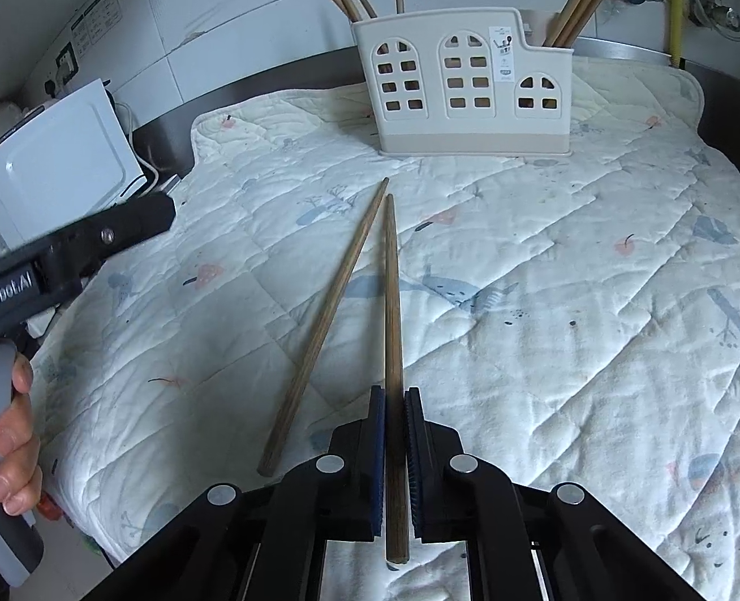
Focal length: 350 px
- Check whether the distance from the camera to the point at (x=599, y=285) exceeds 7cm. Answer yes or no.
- Yes.
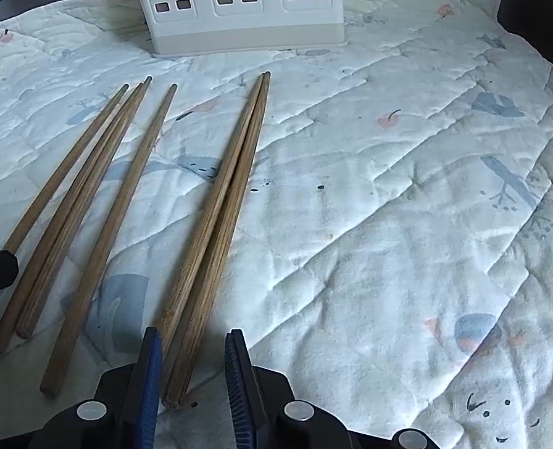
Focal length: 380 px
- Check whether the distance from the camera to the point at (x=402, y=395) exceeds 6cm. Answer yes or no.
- Yes.
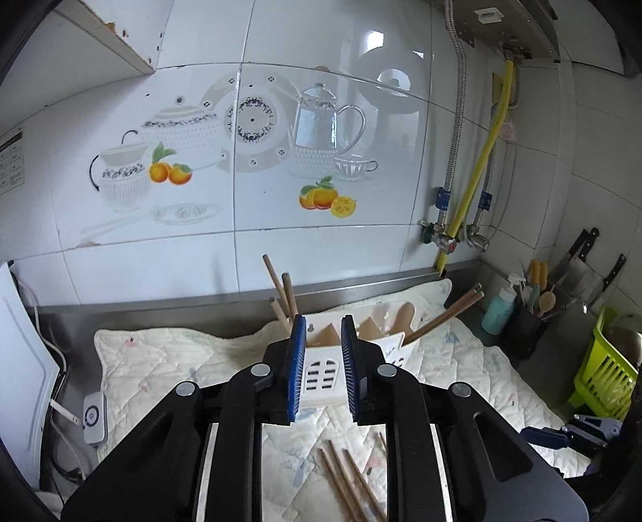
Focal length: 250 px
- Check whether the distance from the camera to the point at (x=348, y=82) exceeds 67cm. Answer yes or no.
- No.
